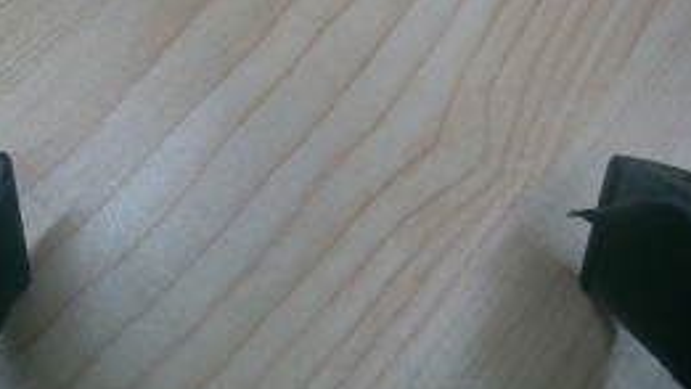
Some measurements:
Operator: What distance separates the spot at (618, 138) from the camera? Reply in plain English.
Robot: 115 millimeters from the camera.
Operator: distance from camera to the spot at (411, 59)? Reply in plain English.
Robot: It's about 115 millimeters away.
Operator: Does the spot at (281, 239) sit beyond the 150 millimeters mark from the camera? Return a boolean.
Robot: false
Operator: Report the depth value at the spot at (178, 170). Reply in plain English.
Robot: 100 millimeters.
